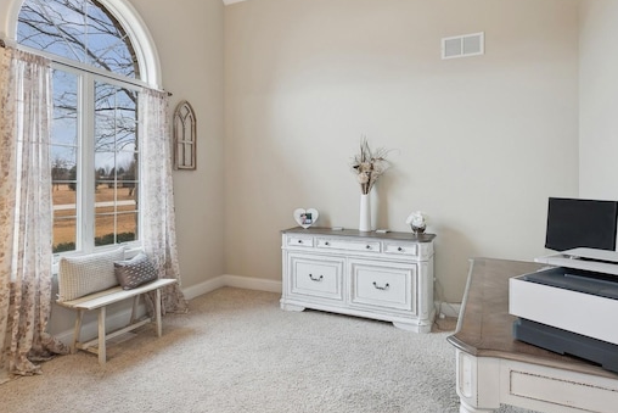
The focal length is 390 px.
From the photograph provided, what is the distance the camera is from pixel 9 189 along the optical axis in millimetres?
2375

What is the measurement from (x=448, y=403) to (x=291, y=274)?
6.50ft

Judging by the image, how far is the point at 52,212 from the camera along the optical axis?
2.71m

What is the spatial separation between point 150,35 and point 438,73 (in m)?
2.67

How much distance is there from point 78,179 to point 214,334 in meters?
1.63

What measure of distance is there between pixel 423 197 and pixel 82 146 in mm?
2996

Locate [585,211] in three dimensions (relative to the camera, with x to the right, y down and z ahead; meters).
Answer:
(1.54, 0.03, 2.26)

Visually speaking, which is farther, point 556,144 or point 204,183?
point 204,183

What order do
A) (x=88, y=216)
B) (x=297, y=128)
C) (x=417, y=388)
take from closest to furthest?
(x=417, y=388) → (x=88, y=216) → (x=297, y=128)

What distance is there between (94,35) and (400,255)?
3.13m

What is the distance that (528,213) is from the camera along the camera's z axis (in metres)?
3.45

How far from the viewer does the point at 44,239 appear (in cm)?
257

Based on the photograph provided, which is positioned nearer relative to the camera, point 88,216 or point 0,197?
point 0,197

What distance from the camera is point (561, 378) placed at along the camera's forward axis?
102 cm

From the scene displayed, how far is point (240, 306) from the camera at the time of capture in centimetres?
389

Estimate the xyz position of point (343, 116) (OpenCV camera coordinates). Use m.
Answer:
(0.35, -0.92, 4.12)

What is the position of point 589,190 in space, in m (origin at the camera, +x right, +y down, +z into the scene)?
(2.02, -0.11, 2.95)

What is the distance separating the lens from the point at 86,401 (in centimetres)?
211

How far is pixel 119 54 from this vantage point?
3429 millimetres

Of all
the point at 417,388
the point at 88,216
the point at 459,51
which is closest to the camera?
the point at 417,388

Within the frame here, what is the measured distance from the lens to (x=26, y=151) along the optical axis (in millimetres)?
2485

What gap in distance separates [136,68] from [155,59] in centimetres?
19

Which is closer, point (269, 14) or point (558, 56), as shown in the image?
point (558, 56)
